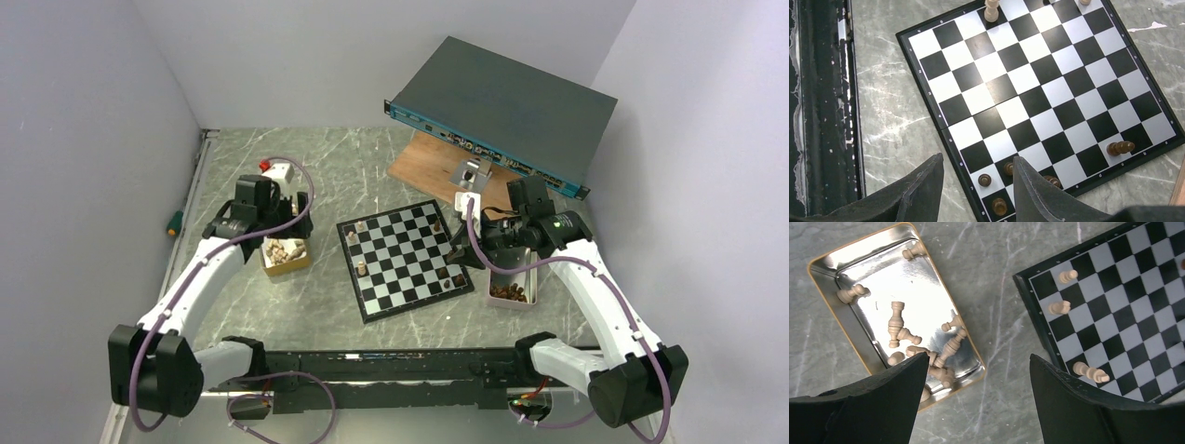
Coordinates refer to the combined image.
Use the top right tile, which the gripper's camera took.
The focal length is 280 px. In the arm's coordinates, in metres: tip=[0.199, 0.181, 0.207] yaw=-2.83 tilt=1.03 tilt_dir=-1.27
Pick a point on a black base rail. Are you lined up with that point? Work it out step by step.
Black base rail: at (810, 92)
Where the gripper would land if lowered straight down: (981, 168)
Gap right in the image ≈ -0.224 m
Gap up in the image ≈ 0.098 m
Image right, in the arm's axes = (cos(yaw), sin(yaw)) = (cos(-2.83), sin(-2.83)) = (-0.952, -0.307)
Image up, in the arm's axes = (-sin(yaw), cos(yaw)) = (0.307, -0.952)
Move = gap right * image right + gap up * image up = -0.224 * (-0.952, -0.307) + 0.098 * (0.307, -0.952) = (0.243, -0.025) m
Target = tip + move = (0.199, 0.181) + (0.243, -0.025) = (0.442, 0.156) m
Distance to move = sqrt(0.243^2 + (-0.025)^2) = 0.244 m
Lined up (within 0.02 m)? 0.244 >= 0.02, so no
